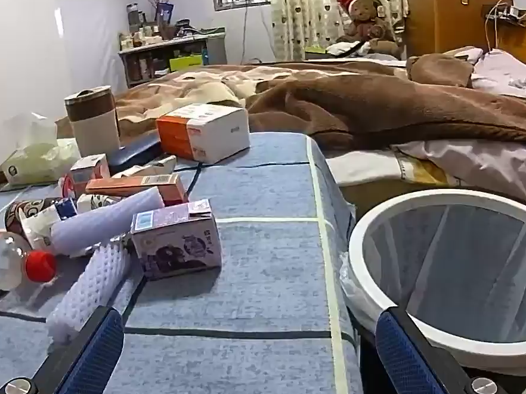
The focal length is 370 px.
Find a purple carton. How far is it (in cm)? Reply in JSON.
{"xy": [176, 238], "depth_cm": 30.3}
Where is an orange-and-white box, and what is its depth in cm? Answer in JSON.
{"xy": [200, 131], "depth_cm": 52.3}
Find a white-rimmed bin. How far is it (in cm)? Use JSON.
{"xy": [491, 279], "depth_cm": 35.9}
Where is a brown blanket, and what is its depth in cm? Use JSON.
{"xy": [349, 109], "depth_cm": 80.9}
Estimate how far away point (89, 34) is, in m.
2.089
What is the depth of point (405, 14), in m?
2.213
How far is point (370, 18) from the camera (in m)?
2.295
